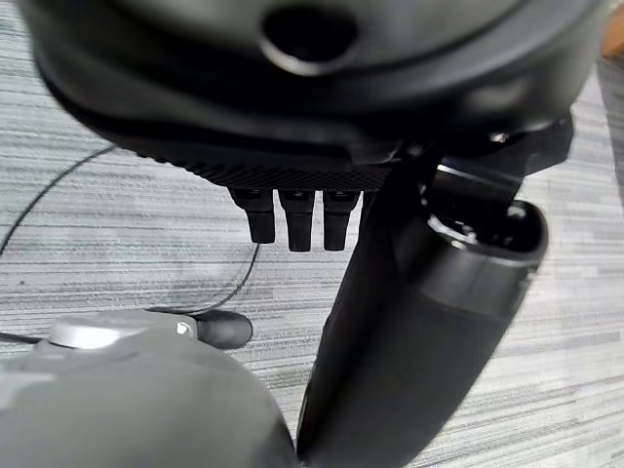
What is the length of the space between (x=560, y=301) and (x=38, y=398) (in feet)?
3.617

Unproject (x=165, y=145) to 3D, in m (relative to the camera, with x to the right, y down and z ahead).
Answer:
(-0.033, -0.020, 0.061)

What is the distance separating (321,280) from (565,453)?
896mm

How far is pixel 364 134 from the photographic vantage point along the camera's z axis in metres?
0.055

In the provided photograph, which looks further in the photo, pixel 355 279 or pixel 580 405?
pixel 580 405

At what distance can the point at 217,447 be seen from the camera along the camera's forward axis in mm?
103

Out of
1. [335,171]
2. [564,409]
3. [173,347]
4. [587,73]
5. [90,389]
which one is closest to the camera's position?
[587,73]

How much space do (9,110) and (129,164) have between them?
0.215m

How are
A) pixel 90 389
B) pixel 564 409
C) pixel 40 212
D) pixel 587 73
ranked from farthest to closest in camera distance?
pixel 564 409, pixel 40 212, pixel 90 389, pixel 587 73

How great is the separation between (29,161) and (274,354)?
0.577 m

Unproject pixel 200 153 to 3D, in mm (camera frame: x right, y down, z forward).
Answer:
(-28, -20, 65)

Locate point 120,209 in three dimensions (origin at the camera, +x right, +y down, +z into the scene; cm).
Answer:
(-39.0, -6.8, 55.9)

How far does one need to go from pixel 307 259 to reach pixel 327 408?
23.19 inches

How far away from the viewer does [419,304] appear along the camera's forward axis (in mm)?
52

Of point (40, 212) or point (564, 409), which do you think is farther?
point (564, 409)

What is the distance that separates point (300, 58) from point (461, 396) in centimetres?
7.2

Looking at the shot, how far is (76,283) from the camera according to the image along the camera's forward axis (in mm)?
536

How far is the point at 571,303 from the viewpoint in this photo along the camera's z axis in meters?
0.883

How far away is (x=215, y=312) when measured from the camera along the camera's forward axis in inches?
23.27

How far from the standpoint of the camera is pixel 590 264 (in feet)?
2.999

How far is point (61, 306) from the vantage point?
1.729 feet

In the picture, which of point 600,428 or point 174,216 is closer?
point 174,216

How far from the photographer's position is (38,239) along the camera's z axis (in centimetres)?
52.4
